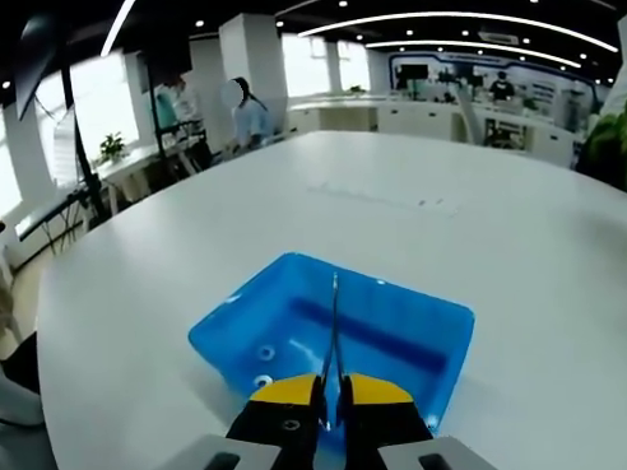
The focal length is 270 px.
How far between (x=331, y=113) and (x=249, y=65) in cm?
151.2

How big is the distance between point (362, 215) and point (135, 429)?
390 mm

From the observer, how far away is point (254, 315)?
21.7 centimetres

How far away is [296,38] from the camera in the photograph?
4481 mm

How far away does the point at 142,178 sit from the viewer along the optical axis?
2.356 meters

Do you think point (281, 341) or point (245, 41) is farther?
point (245, 41)

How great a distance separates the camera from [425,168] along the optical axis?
561 mm

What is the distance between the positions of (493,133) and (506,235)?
450.4cm

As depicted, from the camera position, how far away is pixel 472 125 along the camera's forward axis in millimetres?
905

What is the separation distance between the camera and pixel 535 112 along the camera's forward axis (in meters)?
2.904

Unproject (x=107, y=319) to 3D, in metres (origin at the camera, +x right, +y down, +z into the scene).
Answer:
(-0.266, 0.104, 0.259)

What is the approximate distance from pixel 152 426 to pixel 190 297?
15.9 cm

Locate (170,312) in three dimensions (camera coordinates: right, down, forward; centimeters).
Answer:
(-16.2, 8.5, 26.3)

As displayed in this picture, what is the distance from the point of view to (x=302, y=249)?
34.1 cm

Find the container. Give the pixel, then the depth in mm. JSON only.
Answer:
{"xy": [394, 292], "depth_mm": 188}

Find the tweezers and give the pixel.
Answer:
(334,320)

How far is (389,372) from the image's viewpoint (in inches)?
7.01

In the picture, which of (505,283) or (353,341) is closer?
(353,341)

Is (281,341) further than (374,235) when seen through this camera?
No
